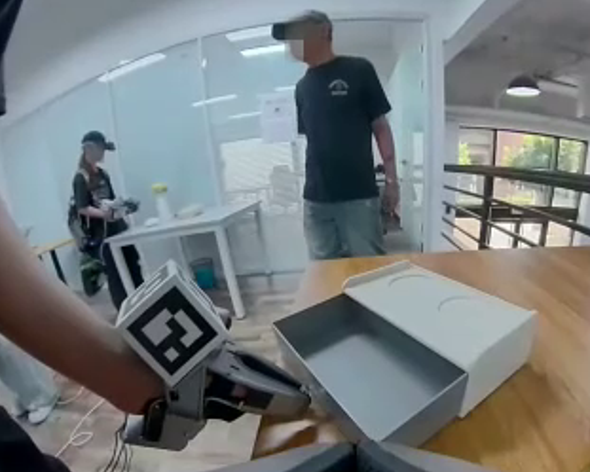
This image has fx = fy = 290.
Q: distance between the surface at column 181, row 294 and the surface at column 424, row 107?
The surface at column 424, row 107 lies at a distance from the surface at column 181, row 294 of about 3019 mm.
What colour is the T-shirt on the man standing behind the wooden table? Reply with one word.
Black
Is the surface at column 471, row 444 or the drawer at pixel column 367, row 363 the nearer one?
Comparing how far the surface at column 471, row 444 and the drawer at pixel column 367, row 363 are from the camera, the nearer is the surface at column 471, row 444.
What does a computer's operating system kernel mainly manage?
Hardware resources and running programs
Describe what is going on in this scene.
An arm wearing a device with a patterned cube marker reaches towards a box-like container on a wooden table. A man in a cap stands beyond the table, and another person in a cap is further back near a white table. Glass panels line the room behind them, and there is a railing on the right.
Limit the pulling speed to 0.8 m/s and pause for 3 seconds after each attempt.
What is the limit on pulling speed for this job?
The pulling speed is limited to 0.8 m/s.
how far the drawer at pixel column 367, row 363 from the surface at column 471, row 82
Between the drawer at pixel column 367, row 363 and the surface at column 471, row 82, the distance is 5488 mm.
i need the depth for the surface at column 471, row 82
The range from the camera to the surface at column 471, row 82 is 4153 mm.
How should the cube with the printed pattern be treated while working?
Keep its printed faces clean and uncovered.
